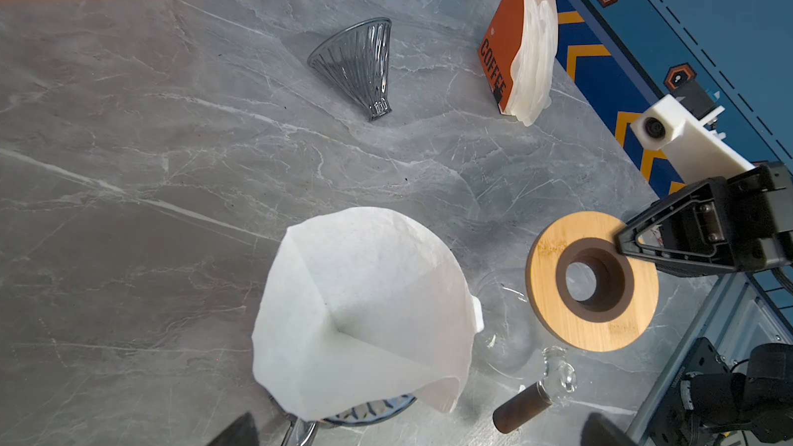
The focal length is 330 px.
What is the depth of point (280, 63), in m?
0.414
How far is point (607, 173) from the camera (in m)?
0.585
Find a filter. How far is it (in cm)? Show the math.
Position in the image: (349, 59)
Edges: (312, 68), (388, 68)
Apparent span = 388 - 312 = 76 px
Physical span: about 10.4 cm
Depth = focal length * physical span / apparent span = 330 * 10.4 / 76 = 45.2 cm
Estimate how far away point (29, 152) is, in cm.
28.6
